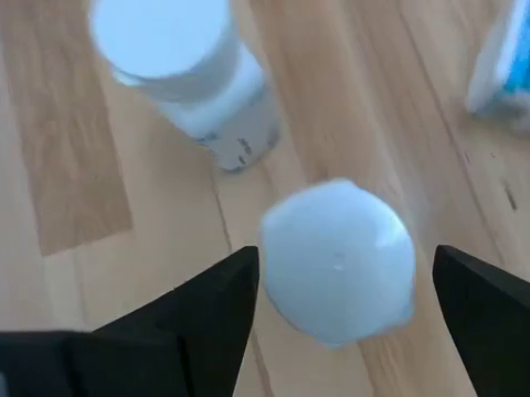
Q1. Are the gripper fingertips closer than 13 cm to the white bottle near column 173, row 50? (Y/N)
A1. Y

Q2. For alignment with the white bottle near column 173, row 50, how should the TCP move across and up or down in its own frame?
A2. 5.0 cm left / 6.1 cm up

